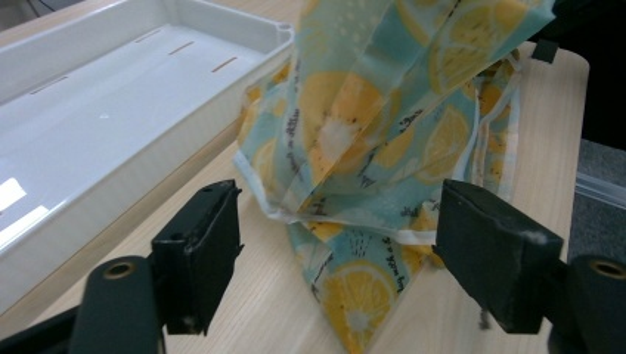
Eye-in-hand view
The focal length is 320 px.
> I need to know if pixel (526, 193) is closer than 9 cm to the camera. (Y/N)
N
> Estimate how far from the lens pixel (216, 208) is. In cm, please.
About 8 cm
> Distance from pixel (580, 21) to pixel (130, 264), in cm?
About 31 cm
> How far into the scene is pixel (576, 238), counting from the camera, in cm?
About 96 cm
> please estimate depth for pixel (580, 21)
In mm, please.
About 229 mm
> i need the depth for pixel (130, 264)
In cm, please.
About 7 cm
